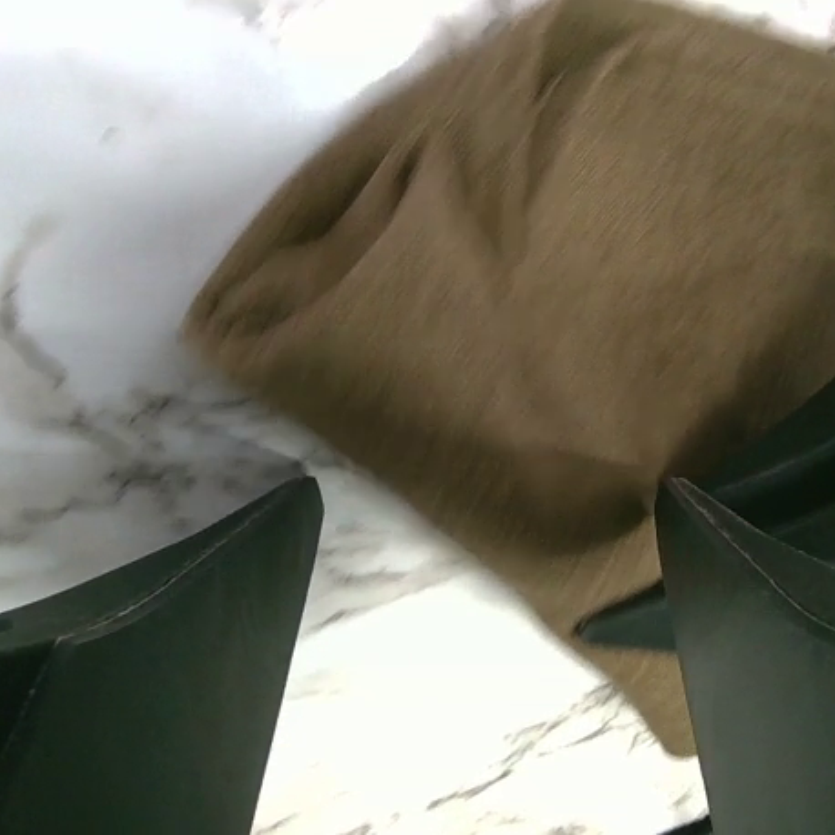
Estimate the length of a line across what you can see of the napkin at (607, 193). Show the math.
True size ~ 12.9 cm
Edge pixels: (443, 529), (697, 10)
Size in pixels = sqrt((697 - 443)**2 + (529 - 10)**2) = 578 px
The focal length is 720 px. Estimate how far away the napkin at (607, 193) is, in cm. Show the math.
Depth = focal length * true size / size in pixels = 720 * 12.9 / 578 = 16.1 cm
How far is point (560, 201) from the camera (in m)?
0.153
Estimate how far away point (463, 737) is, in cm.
21.7
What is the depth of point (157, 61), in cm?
10.7
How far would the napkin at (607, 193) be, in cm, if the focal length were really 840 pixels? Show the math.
Depth = focal length * true size / size in pixels = 840 * 12.9 / 578 = 18.7 cm
